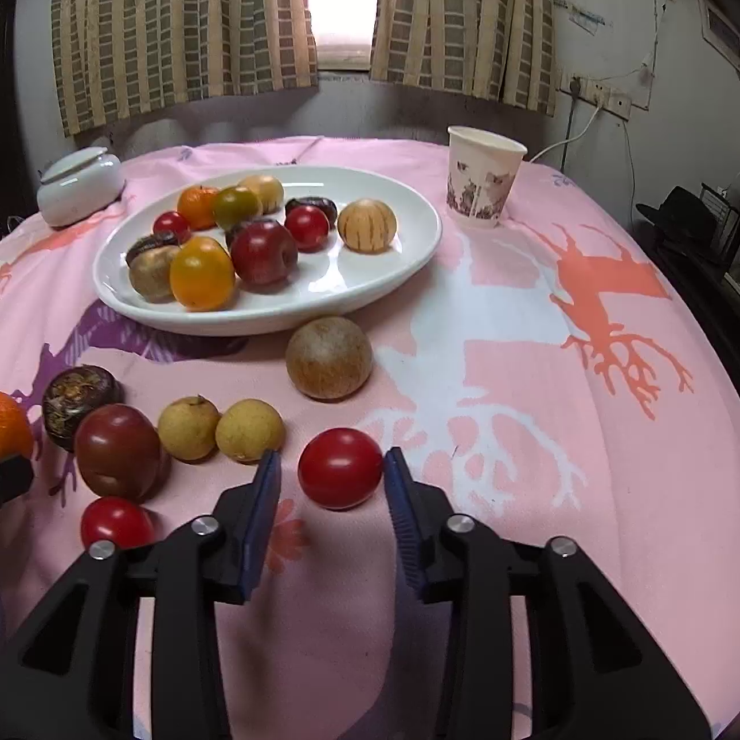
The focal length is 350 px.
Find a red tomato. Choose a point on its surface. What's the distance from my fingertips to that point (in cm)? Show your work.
Where the fingertips would meet: at (336, 466), depth ≈ 12.9 cm
Red tomato: at (341, 468), depth ≈ 11.6 cm
Forward = object depth - fingertip depth = 11.6 - 12.9 = -1.3 cm
Right of the fingertips ≈ 0.2 cm
Down from the fingertips ≈ -0.3 cm
Distance = √(forward² + right² + down²) = √((-1.3)² + 0.2² + (-0.3)²) = 1.3 cm
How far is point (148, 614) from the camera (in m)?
0.096
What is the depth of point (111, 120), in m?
0.747
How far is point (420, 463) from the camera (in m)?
0.139
